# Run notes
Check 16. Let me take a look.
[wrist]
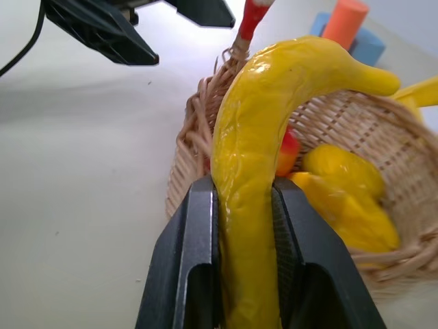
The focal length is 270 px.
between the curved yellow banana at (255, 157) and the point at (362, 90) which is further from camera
the point at (362, 90)
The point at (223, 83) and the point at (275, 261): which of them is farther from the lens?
the point at (223, 83)
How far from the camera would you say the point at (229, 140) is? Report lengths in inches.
3.4 inches
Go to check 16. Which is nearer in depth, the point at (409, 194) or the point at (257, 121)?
the point at (257, 121)
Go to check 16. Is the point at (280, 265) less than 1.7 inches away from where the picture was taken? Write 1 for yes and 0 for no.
0
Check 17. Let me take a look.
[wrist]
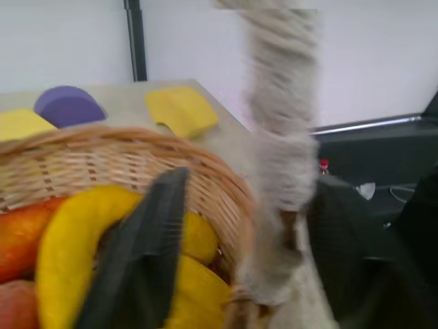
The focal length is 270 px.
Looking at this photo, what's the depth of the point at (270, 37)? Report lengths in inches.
2.6 inches
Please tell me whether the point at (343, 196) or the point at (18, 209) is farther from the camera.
the point at (18, 209)
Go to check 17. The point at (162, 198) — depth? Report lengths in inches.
3.0 inches
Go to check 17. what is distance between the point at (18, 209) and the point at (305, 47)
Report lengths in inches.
8.3 inches
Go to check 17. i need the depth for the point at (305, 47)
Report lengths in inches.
2.6 inches
